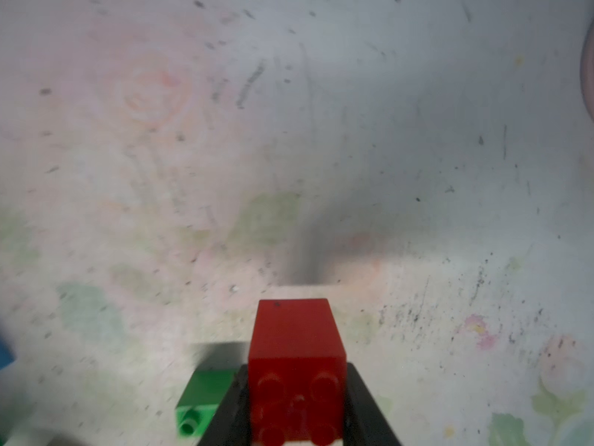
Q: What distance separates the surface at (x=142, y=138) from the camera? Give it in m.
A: 0.143 metres
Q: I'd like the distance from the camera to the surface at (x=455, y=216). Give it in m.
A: 0.159 metres
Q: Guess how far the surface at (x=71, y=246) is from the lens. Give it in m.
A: 0.145 metres
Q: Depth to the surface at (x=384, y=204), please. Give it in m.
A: 0.155 metres
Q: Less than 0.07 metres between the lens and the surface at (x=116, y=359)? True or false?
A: false
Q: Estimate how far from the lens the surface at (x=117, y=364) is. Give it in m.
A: 0.152 metres
